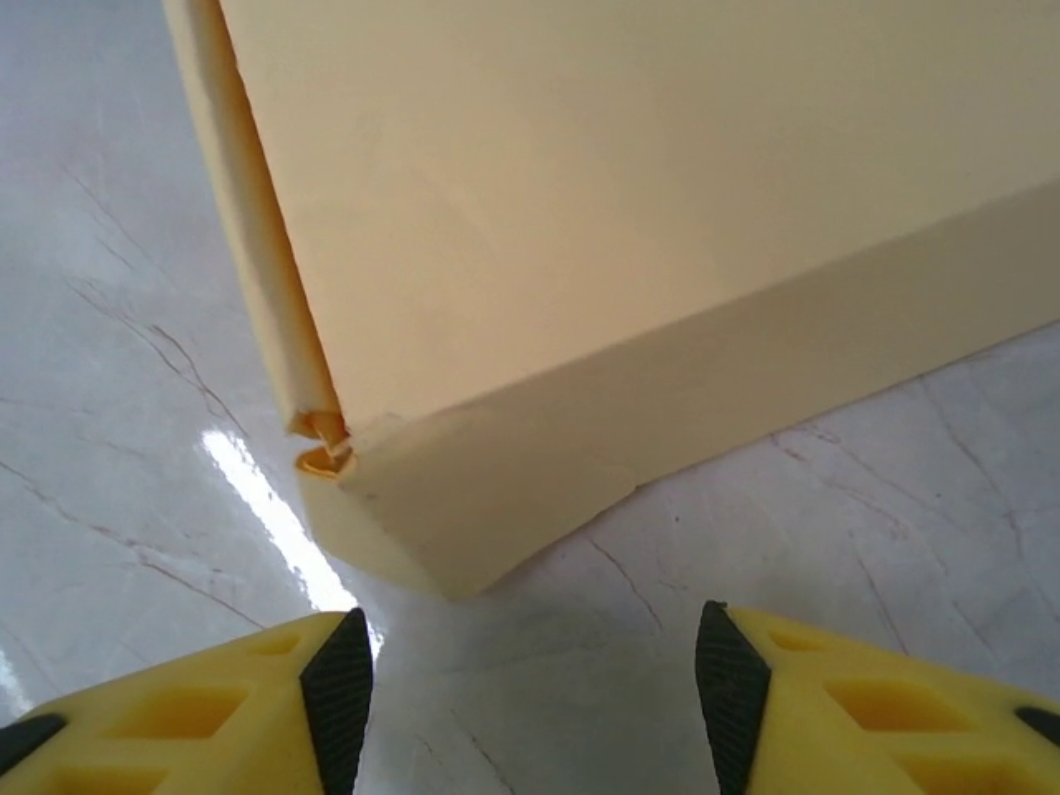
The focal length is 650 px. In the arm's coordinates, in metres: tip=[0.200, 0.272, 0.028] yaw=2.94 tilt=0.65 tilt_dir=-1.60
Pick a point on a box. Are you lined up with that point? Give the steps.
Box: pixel (560, 247)
Where the gripper would land if lowered straight down: (546, 624)
Gap right in the image ~ 0.007 m
Gap up in the image ~ 0.051 m
Image right, in the arm's axes = (cos(yaw), sin(yaw)) = (cos(2.94), sin(2.94)) = (-0.980, 0.200)
Image up, in the arm's axes = (-sin(yaw), cos(yaw)) = (-0.200, -0.980)
Move = gap right * image right + gap up * image up = 0.007 * (-0.980, 0.200) + 0.051 * (-0.200, -0.980) = (-0.017, -0.049) m
Target = tip + move = (0.200, 0.272) + (-0.017, -0.049) = (0.183, 0.223) m
Length of the move = sqrt((-0.017)**2 + (-0.049)**2) = 0.052 m
Lined up (within 0.02 m)? 0.052 >= 0.02, so no
